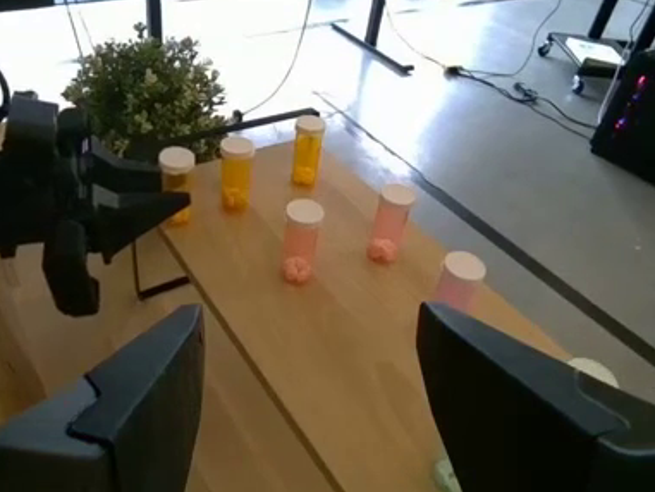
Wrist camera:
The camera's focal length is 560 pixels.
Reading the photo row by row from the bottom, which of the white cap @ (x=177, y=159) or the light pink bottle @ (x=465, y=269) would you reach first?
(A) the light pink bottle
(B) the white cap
A
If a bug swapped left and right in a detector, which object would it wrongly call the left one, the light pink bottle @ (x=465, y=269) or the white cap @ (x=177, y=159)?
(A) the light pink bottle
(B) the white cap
A
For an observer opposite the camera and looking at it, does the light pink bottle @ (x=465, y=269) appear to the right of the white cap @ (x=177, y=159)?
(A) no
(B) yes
A
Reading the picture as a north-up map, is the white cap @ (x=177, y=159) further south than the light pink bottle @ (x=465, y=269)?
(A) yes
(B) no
B
